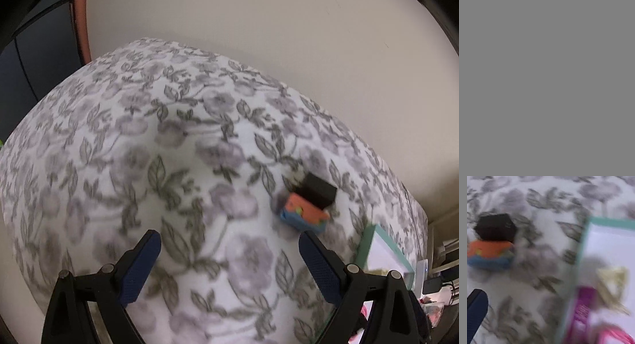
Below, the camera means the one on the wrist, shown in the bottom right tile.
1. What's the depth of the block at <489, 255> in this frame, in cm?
23.8 centimeters.
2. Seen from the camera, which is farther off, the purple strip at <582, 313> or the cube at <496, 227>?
The cube.
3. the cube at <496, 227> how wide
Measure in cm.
3.9 centimeters.
